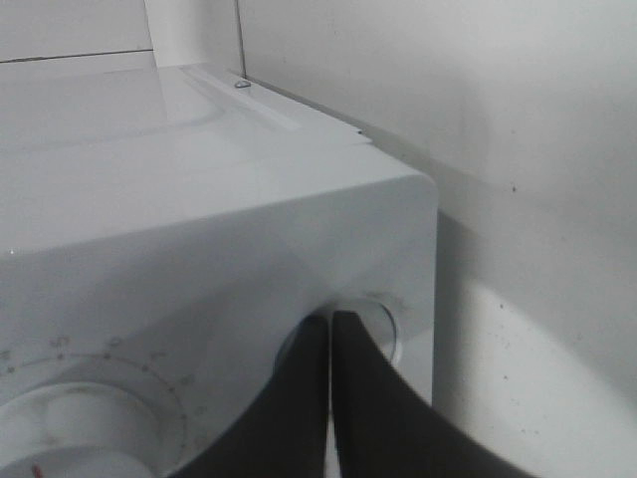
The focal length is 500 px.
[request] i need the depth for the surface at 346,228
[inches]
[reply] 4.4 inches
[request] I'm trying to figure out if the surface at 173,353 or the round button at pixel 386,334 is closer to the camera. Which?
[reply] The surface at 173,353
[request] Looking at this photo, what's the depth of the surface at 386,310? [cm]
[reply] 12.3 centimeters
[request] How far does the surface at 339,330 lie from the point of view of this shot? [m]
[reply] 0.106 meters
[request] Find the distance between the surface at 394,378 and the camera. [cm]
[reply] 8.7 centimeters
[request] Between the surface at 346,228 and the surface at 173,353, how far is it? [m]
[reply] 0.045 meters
